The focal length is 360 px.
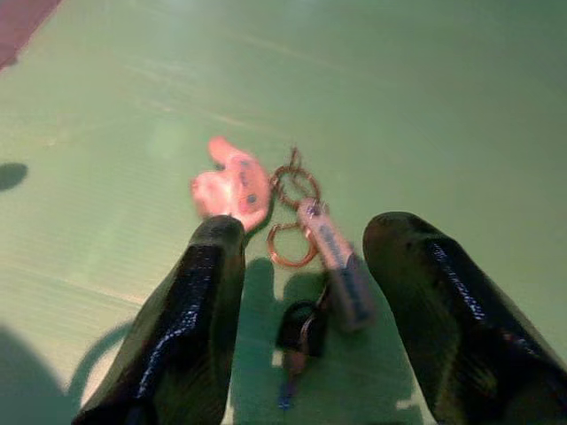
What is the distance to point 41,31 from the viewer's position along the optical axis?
0.675 ft

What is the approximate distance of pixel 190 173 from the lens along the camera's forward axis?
177 mm

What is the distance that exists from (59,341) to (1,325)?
0.073 feet

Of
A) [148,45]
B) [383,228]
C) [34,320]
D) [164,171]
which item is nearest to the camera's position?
[383,228]

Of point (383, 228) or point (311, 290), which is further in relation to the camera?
point (311, 290)

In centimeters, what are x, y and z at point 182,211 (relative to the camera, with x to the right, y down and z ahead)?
(-4.8, 0.1, 16.7)

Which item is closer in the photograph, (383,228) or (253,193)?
(383,228)

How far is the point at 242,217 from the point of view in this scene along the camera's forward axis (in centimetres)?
15.7

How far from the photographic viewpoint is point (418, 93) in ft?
0.783

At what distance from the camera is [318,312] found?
0.154 meters

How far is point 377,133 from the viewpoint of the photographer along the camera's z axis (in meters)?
0.213

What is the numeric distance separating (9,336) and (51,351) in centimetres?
1.6

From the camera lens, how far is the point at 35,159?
16.7 cm

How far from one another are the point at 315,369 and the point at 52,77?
199 millimetres

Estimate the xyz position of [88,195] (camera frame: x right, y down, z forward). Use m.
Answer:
(-0.090, -0.006, 0.164)

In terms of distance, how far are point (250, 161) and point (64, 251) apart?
8.9 cm

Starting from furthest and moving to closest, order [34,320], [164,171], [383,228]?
[164,171] → [34,320] → [383,228]

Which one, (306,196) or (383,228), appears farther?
(306,196)

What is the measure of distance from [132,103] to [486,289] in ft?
0.620

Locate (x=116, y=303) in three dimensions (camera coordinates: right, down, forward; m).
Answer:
(-0.068, 0.038, 0.144)

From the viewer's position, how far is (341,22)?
25.9cm

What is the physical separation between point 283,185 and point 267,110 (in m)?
0.052

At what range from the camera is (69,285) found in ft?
0.474
